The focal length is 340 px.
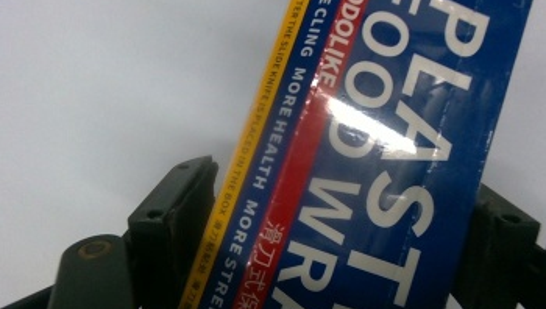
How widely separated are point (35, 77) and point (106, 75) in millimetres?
29

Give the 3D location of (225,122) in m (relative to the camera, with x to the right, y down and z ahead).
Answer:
(-0.018, -0.012, 0.127)

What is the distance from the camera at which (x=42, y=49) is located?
5.32 inches

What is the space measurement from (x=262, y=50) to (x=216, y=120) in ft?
0.105

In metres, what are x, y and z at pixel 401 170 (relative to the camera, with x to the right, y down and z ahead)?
(0.027, 0.004, 0.071)

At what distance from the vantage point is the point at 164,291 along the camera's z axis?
74 millimetres

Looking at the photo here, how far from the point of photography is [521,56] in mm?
125

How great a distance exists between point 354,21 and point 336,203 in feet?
0.129

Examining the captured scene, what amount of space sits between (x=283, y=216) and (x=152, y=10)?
0.350 feet

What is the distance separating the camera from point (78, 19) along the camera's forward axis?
13.6 cm

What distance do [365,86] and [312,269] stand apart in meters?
0.040

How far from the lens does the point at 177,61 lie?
0.131 m

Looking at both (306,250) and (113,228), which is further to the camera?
(113,228)

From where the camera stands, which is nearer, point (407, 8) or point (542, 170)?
point (407, 8)

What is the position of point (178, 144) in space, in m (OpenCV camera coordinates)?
(-0.035, -0.004, 0.127)

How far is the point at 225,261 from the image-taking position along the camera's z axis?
7.1 cm

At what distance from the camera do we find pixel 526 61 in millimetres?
124

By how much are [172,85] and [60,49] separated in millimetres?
48

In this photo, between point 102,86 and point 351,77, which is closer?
point 351,77

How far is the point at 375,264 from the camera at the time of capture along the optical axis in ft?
0.228

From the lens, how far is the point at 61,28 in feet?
0.447
